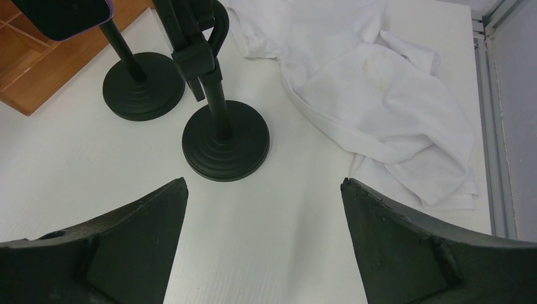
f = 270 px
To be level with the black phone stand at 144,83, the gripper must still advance 0.228 metres.
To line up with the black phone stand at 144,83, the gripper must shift left.
